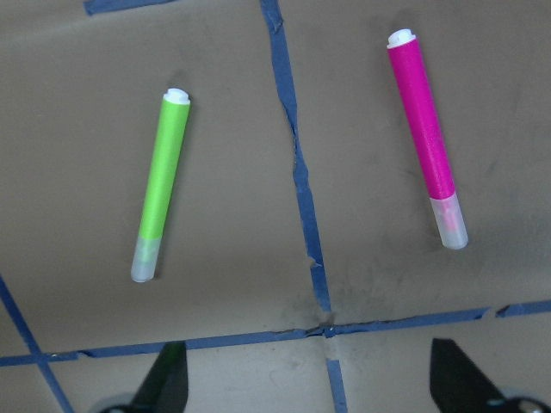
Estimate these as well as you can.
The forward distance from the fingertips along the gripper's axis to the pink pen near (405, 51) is 6.1 cm.
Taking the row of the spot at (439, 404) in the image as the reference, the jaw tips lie above it.
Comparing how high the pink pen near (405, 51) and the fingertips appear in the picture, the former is higher.
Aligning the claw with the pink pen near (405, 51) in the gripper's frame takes 5.5 cm right and 13.5 cm up.
